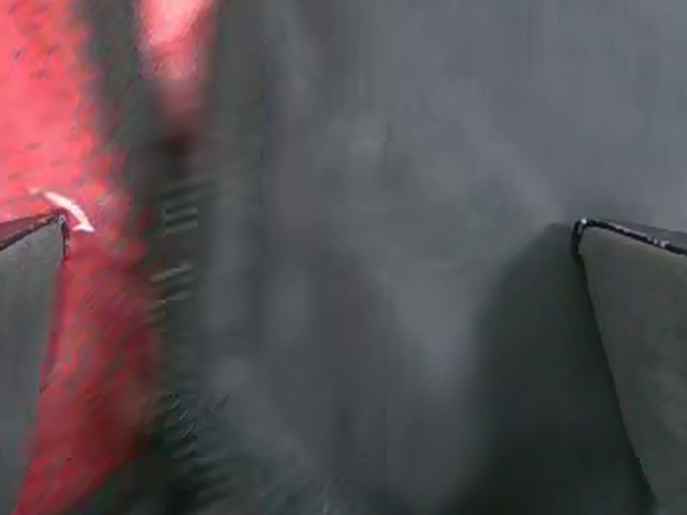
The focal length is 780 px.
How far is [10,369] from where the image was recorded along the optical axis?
80mm

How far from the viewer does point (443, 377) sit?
0.342 feet

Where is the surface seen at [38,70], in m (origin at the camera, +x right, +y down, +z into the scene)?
(-0.045, -0.027, 0.108)

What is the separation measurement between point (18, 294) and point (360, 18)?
6.0cm

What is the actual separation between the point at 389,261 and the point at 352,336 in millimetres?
11

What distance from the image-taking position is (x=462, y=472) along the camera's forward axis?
9.9cm

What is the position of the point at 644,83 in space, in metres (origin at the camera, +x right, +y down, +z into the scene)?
(0.044, -0.026, 0.116)

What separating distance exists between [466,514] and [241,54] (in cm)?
6.7

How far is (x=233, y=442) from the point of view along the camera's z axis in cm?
9.9

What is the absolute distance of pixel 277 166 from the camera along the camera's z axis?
0.104 meters

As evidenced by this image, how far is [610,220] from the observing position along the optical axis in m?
0.103

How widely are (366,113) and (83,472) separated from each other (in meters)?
0.060

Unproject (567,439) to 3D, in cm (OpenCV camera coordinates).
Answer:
(2.7, 2.2, 10.0)

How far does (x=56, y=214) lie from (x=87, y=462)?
33 millimetres

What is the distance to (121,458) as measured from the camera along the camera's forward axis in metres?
0.100

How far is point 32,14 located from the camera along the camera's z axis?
4.29 inches

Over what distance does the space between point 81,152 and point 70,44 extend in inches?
0.67

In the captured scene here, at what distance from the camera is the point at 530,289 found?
108 millimetres
